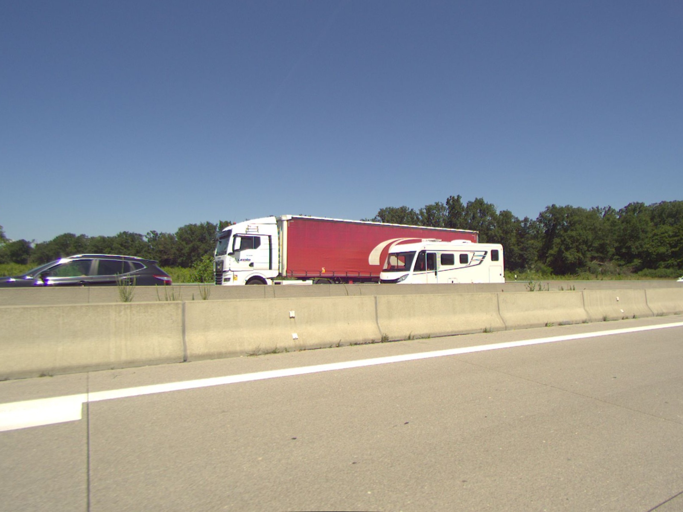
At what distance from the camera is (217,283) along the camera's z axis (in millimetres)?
8717

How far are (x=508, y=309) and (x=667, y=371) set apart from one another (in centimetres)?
420

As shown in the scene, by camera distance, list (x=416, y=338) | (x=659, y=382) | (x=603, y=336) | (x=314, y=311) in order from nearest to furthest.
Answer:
(x=659, y=382)
(x=314, y=311)
(x=416, y=338)
(x=603, y=336)

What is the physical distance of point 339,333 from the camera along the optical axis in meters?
7.34

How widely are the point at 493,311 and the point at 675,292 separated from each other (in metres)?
9.56

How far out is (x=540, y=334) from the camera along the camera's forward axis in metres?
8.66

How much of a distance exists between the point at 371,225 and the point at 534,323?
45.3ft

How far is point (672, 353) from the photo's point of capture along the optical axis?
23.2 feet

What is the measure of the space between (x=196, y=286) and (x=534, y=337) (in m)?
6.84

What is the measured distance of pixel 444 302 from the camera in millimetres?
8949

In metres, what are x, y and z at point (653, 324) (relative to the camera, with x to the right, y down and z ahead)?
(7.67, 1.63, 10.42)

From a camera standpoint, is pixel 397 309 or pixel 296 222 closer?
pixel 397 309

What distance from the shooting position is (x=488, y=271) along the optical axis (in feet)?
73.8

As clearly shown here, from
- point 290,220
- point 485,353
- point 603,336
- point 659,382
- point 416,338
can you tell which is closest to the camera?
point 659,382

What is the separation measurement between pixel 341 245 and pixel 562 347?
15527mm

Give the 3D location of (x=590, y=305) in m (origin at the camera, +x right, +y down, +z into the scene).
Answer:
(6.98, 1.34, 11.89)

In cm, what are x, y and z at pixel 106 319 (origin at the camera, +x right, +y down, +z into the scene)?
(-319, 82, 565)

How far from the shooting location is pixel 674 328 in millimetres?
9895

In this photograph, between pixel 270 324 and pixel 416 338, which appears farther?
pixel 416 338

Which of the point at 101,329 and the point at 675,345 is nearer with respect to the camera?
the point at 101,329

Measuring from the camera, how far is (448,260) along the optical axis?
23909mm

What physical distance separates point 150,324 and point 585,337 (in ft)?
26.4

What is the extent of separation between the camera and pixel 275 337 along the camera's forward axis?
6837 mm
